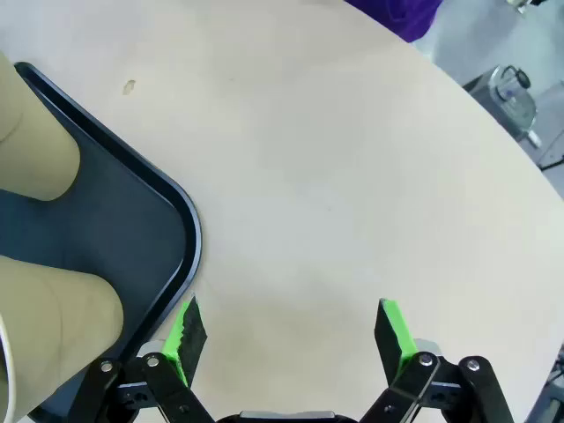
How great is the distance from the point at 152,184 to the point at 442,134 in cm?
27.4

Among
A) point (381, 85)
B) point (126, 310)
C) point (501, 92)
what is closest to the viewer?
point (126, 310)

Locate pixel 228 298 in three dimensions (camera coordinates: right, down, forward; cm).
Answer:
(-4.5, 6.0, 24.1)

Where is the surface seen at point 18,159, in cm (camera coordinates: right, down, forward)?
(-17.1, -3.9, 14.9)

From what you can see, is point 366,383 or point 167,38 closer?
point 366,383

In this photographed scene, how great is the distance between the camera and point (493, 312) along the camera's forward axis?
0.27 metres

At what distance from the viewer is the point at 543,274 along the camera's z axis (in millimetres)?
281

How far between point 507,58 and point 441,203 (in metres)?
2.02

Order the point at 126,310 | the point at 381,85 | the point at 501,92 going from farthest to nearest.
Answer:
the point at 501,92 > the point at 381,85 > the point at 126,310

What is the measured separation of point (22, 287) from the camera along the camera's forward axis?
0.337 feet

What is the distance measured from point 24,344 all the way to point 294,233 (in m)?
0.20

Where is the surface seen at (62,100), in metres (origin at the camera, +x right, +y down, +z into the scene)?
(-0.213, -0.114, 0.235)

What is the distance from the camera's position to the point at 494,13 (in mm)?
1583

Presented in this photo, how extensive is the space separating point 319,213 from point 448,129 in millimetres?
167

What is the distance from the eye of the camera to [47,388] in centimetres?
9.9

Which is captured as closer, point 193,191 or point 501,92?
point 193,191

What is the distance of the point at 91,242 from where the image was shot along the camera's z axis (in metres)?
0.23

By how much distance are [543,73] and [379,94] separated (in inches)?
90.15

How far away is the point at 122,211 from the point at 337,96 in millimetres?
214

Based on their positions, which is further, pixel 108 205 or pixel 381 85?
pixel 381 85

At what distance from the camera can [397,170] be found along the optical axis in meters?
0.27

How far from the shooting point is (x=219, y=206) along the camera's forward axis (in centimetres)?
25.0

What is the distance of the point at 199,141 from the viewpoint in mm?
255
